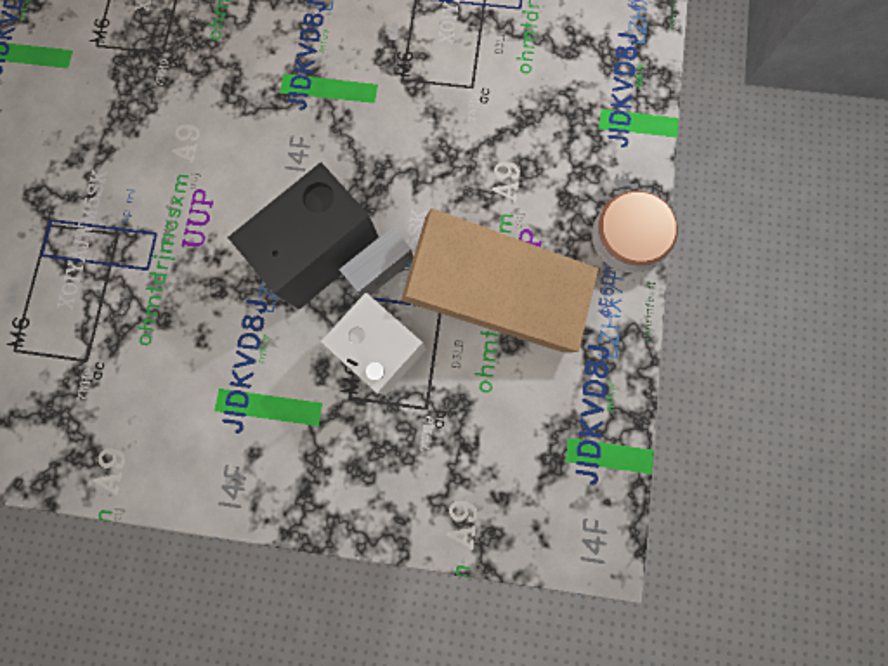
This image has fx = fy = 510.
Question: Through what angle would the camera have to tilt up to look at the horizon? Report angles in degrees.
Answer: 81

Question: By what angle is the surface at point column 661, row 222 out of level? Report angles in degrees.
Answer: 0

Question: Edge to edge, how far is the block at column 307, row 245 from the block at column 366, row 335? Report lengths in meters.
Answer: 0.053

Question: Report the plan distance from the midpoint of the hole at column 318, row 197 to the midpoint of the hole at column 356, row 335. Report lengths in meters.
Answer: 0.143

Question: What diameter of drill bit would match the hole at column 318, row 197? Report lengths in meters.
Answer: 0.032

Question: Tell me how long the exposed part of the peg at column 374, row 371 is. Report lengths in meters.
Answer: 0.007

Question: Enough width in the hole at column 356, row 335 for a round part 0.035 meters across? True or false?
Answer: false

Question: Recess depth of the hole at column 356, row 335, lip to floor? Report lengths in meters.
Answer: 0.006

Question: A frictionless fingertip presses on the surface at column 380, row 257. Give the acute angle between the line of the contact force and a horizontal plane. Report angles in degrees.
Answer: 89

